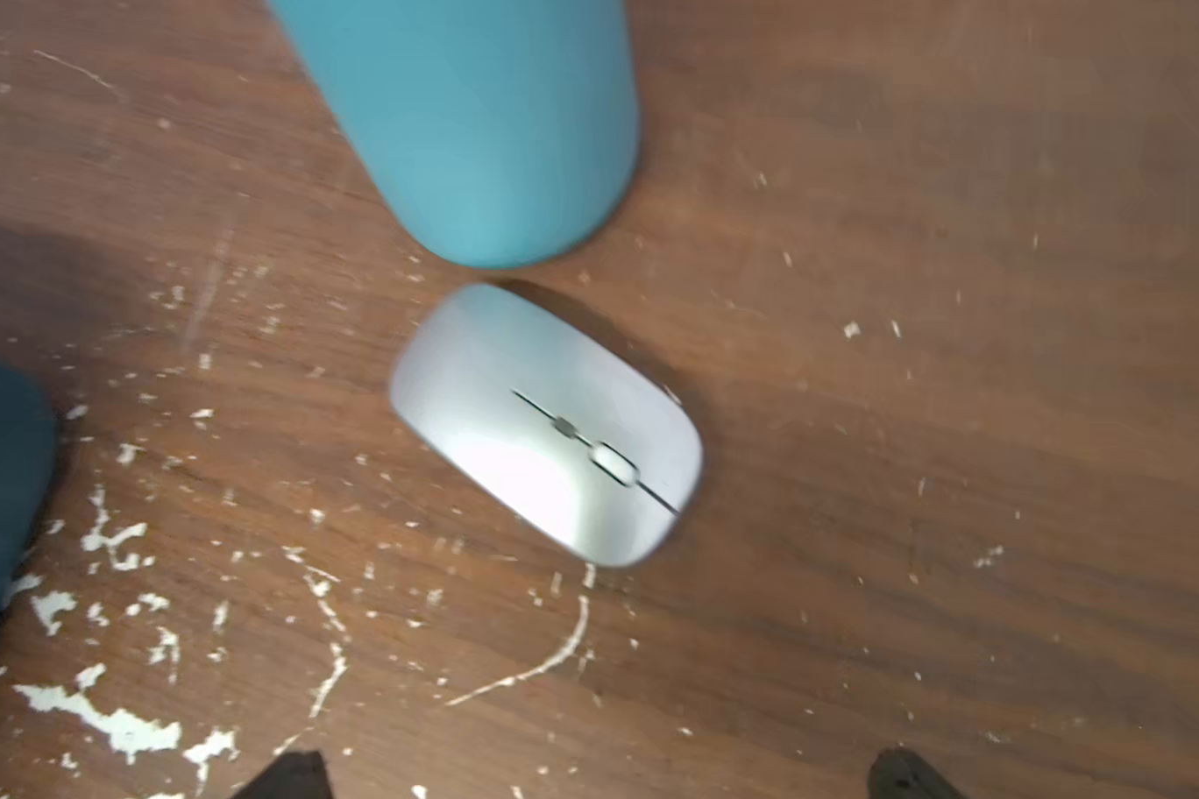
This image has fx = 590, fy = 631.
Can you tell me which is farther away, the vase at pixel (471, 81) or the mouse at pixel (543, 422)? the mouse
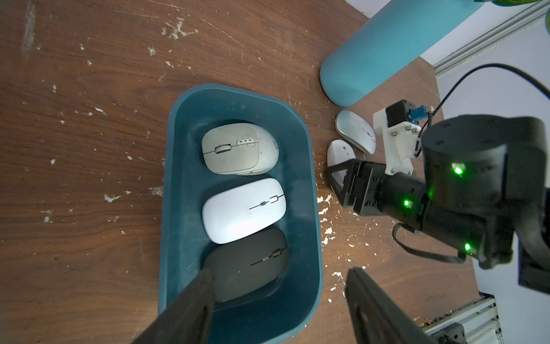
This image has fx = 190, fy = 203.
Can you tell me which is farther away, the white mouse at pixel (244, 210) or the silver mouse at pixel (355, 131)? the silver mouse
